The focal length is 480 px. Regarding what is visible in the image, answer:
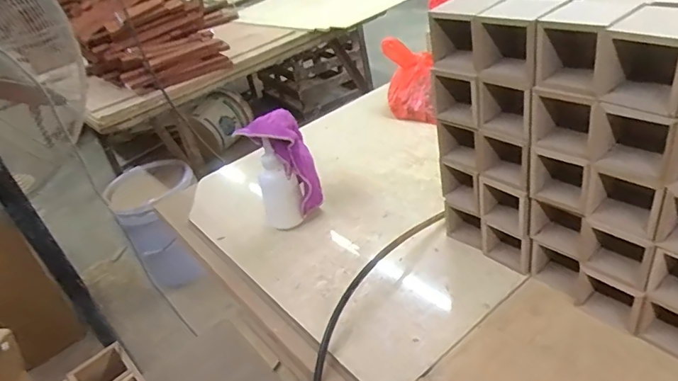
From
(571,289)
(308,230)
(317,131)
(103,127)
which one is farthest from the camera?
(103,127)

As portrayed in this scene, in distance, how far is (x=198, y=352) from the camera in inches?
36.73

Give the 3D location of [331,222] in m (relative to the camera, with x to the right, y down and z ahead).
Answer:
(-0.011, 0.048, 0.732)

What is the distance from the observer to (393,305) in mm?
574

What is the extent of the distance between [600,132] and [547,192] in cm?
9.6

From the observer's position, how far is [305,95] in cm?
261.2

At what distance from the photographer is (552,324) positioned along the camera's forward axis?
1.673ft

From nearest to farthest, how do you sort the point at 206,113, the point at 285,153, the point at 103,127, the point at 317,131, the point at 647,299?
the point at 647,299, the point at 285,153, the point at 317,131, the point at 103,127, the point at 206,113

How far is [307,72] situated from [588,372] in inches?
87.38

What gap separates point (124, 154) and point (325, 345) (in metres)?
2.54

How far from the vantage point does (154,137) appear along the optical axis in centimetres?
244.8

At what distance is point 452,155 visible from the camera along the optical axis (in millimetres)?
593

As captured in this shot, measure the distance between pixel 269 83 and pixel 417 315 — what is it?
7.722 feet

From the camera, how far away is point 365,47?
2181 millimetres

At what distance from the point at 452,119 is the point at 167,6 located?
134.4 centimetres

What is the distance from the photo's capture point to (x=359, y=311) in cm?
56.9

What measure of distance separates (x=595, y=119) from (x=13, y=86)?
0.96 meters

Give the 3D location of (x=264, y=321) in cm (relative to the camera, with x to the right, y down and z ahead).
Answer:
(-9.3, 16.4, 60.2)

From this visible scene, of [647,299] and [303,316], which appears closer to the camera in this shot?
[647,299]

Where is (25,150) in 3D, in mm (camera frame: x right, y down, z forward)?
(-708, -90, 1084)

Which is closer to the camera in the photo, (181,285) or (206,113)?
(181,285)

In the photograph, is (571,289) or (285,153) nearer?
(571,289)

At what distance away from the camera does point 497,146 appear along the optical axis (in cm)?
53.1
